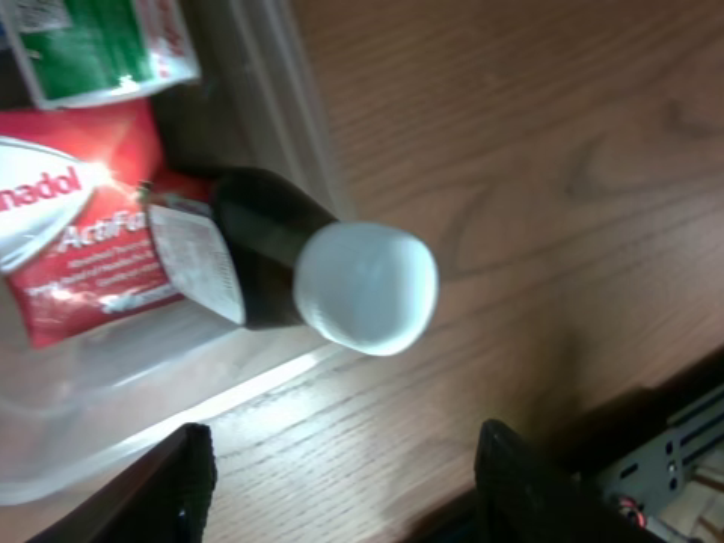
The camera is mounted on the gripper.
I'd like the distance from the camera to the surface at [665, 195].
32.6 cm.
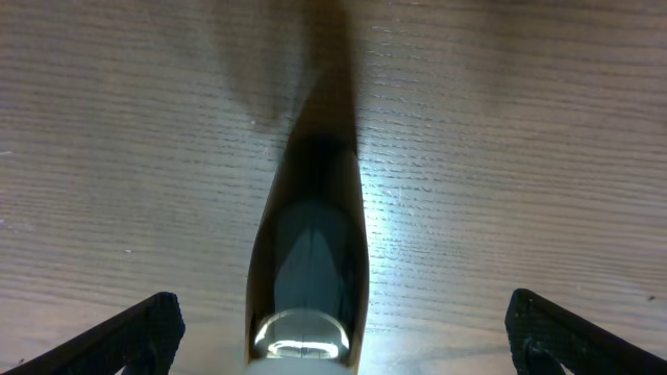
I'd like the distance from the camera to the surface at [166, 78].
12.9 cm.
